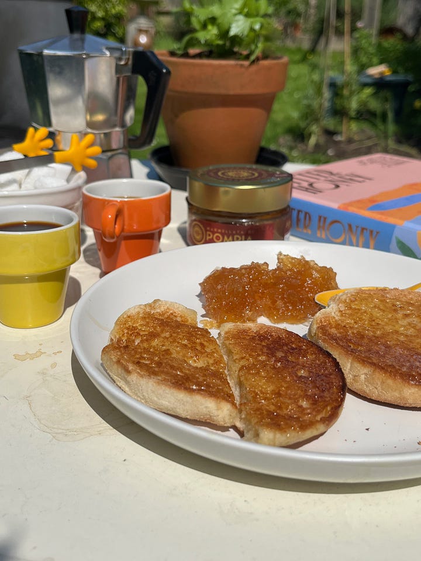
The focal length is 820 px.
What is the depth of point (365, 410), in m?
0.470
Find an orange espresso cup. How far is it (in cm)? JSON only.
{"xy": [126, 218], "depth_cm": 60.3}
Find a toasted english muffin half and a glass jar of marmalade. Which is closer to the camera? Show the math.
Toasted english muffin half: pixel (280, 383), depth ≈ 45.7 cm
Glass jar of marmalade: pixel (237, 203), depth ≈ 60.9 cm
Depths: 45.7 < 60.9
Answer: toasted english muffin half
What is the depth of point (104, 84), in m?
0.696
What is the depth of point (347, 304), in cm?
52.9
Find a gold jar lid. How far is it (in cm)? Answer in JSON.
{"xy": [240, 188], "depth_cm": 60.2}
